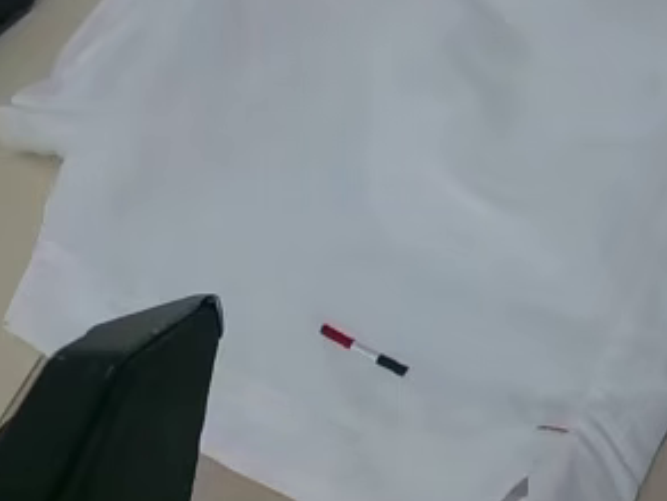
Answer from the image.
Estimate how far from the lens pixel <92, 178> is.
379 millimetres

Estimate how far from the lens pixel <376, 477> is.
236 millimetres

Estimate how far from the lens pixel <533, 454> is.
215 millimetres

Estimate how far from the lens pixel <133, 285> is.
327 millimetres

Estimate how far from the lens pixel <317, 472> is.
247 millimetres

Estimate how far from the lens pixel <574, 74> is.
277 millimetres

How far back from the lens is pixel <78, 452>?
67 millimetres

